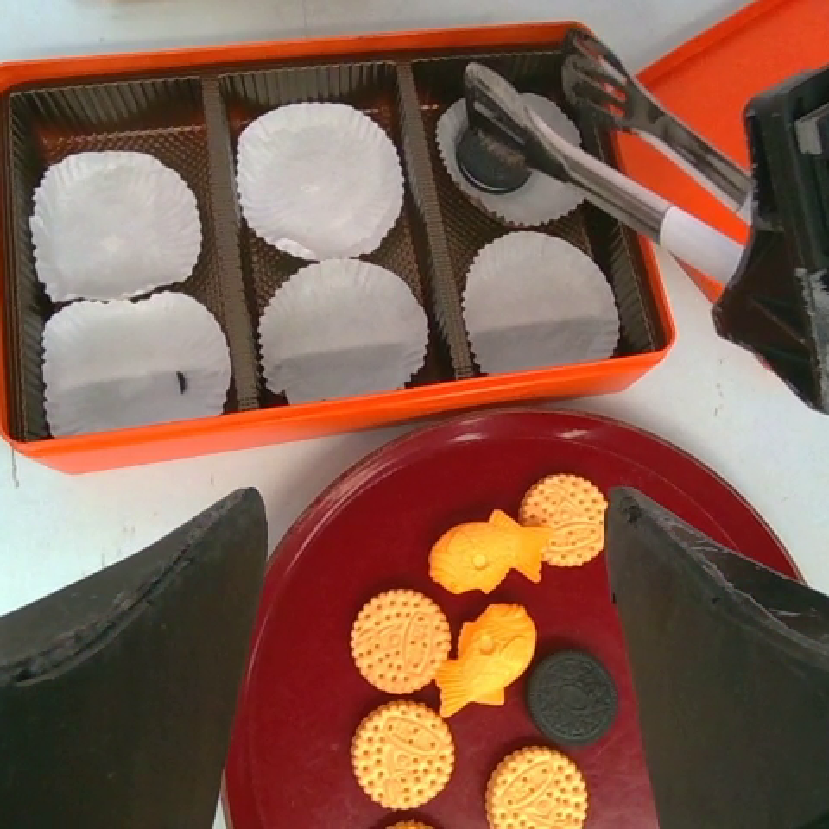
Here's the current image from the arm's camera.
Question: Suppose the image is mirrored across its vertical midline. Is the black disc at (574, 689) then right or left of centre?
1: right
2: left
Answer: 2

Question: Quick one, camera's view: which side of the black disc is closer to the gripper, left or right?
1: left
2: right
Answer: 1

